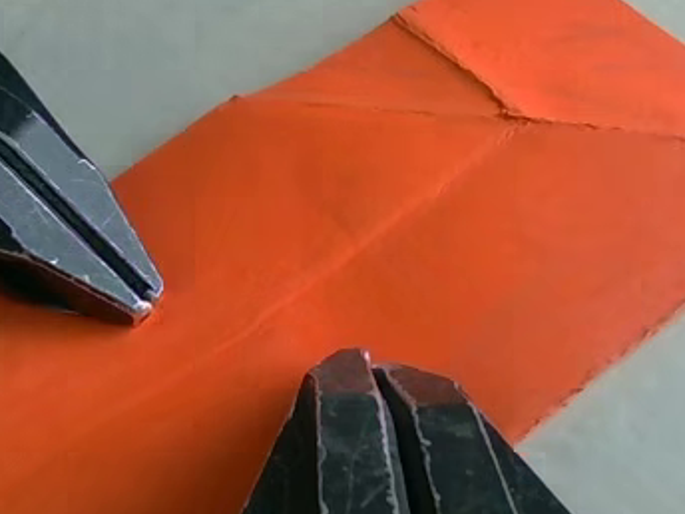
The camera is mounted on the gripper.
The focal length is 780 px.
If I'm looking through this camera, how far away is the spot at pixel (92, 463)?
=> 9.8 cm
How far would I have to move to get from the spot at pixel (178, 263) to the spot at pixel (14, 2) in a straight line?
=> 8.7 cm
depth check: the spot at pixel (178, 263) vs the spot at pixel (14, 2), which is farther
=> the spot at pixel (14, 2)
Need the farther of the spot at pixel (218, 441) and the spot at pixel (373, 174) from the camera.
=> the spot at pixel (373, 174)
